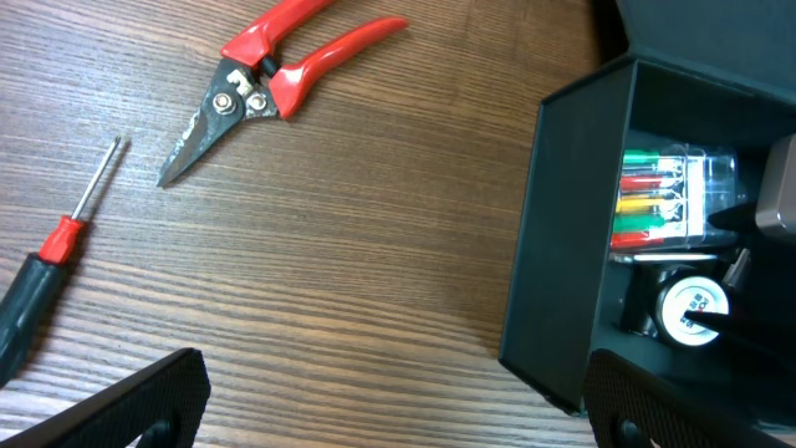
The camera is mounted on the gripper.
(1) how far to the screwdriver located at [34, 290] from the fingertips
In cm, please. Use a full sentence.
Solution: The gap between the jaw tips and the screwdriver located at [34, 290] is about 21.4 cm.
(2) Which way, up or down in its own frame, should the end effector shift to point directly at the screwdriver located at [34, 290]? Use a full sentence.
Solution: To aim directly at the screwdriver located at [34, 290], the end effector must shift, in its own frame, down.
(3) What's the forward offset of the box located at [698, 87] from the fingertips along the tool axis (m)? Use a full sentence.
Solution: Projected onto the approach axis, the distance from the fingertips to the box located at [698, 87] comes to 0.156 m.
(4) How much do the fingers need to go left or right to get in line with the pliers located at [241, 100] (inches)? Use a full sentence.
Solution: To line the gripper up with the pliers located at [241, 100], it needs to move 3.4 in to the left.
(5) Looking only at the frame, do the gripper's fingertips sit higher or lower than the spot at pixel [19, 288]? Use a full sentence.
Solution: The gripper's fingertips are lower in the frame.
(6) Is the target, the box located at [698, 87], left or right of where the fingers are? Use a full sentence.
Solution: To reach the box located at [698, 87], the hand has to go right.
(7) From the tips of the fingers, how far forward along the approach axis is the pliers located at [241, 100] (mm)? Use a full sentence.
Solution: Measured along the approach axis, the fingertips are short of the pliers located at [241, 100] by 163 mm.
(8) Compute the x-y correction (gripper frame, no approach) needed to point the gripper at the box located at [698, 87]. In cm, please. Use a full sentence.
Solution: In the end effector's frame, pointing the fingers straight at the box located at [698, 87] calls for a shift of 16.2 cm to the right and 4.4 cm up.
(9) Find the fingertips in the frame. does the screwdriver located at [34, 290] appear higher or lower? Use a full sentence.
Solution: In the frame, the screwdriver located at [34, 290] appears higher than the fingertips.
